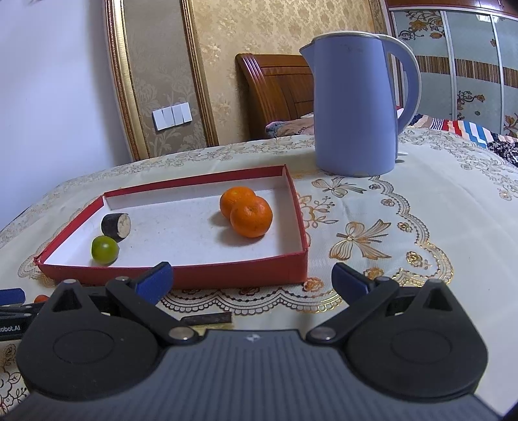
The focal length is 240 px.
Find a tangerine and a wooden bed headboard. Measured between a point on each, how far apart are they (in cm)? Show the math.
Tangerine: at (251, 215), depth ≈ 23.4 cm
Wooden bed headboard: at (279, 81), depth ≈ 121.9 cm
Difference across the image ≈ 71.9 cm
Depth difference = 121.9 − 23.4 = 98.5 cm
Straight-line distance = √(difference across the image² + depth difference²) = √(71.9² + 98.5²) = 122.0 cm
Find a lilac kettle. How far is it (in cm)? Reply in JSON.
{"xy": [358, 126], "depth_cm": 32.4}
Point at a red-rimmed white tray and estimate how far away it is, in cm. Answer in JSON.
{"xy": [178, 225], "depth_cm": 29.9}
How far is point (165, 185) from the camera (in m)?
0.357
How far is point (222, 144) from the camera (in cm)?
120.5
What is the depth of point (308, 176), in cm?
37.5
